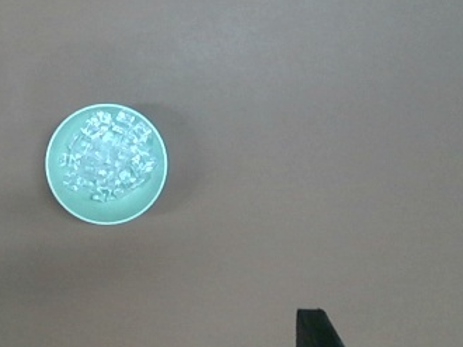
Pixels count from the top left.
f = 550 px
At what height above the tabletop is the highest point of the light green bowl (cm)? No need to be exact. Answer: 4
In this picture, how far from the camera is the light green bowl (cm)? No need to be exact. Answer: 62
